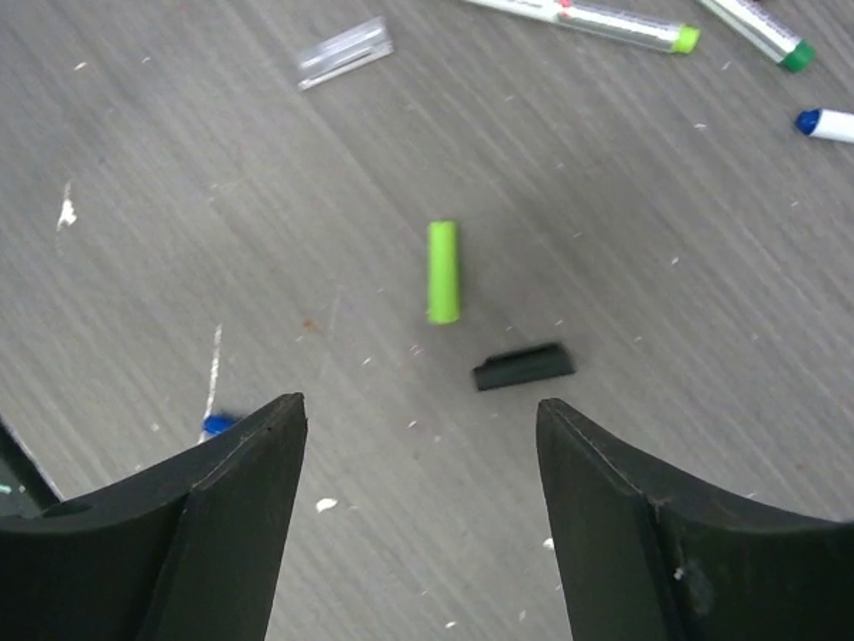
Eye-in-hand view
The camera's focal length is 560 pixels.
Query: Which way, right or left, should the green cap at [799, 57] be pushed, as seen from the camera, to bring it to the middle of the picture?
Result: left
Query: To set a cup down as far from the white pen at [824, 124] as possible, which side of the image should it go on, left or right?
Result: left
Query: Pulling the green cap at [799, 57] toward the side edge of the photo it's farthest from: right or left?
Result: left
